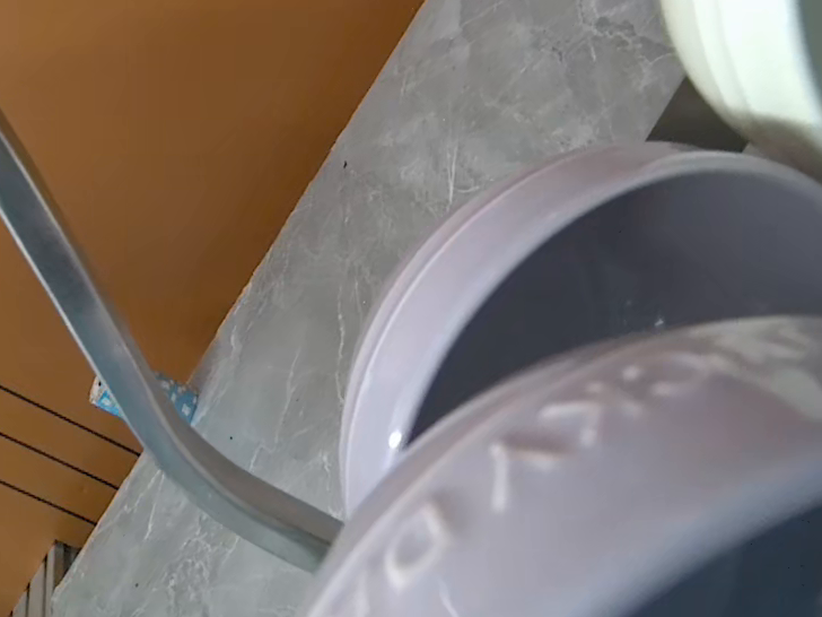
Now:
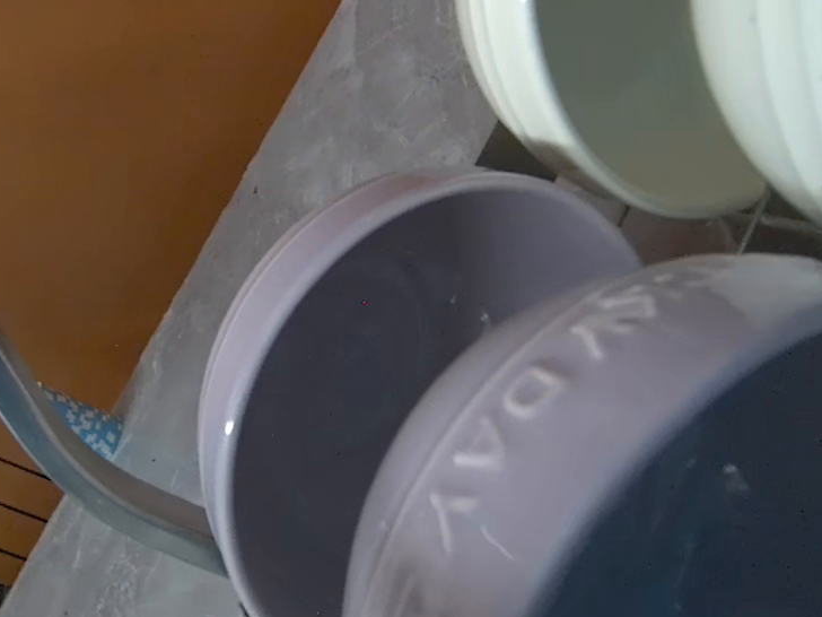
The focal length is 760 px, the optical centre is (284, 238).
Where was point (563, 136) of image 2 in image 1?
[808, 111]
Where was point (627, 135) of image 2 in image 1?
out of view
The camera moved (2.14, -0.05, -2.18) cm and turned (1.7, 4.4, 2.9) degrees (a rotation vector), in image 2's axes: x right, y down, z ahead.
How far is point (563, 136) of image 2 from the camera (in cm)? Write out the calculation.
Same point in image 1: (808, 111)
Lens distortion: small, but non-square pixels can throw off triangulation
Estimated depth ~ 16.5 cm
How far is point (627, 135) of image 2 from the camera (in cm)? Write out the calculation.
Same point in image 1: out of view, so can't triangulate
Estimated depth ~ 17.3 cm
